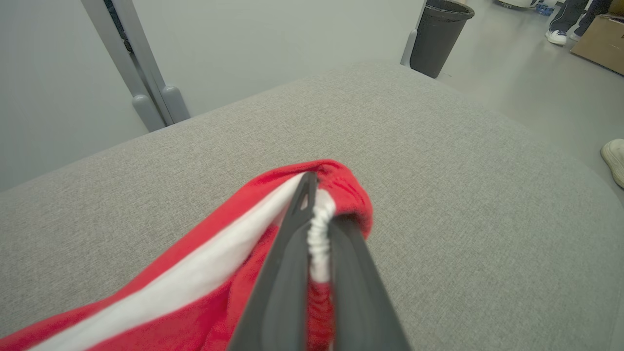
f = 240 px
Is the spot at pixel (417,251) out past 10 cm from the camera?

Yep.

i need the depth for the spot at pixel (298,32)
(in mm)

709

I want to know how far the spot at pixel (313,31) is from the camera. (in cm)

73.5

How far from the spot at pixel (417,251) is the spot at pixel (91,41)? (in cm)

65.8

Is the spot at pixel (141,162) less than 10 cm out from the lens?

Nope.

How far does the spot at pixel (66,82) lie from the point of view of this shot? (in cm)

45.3

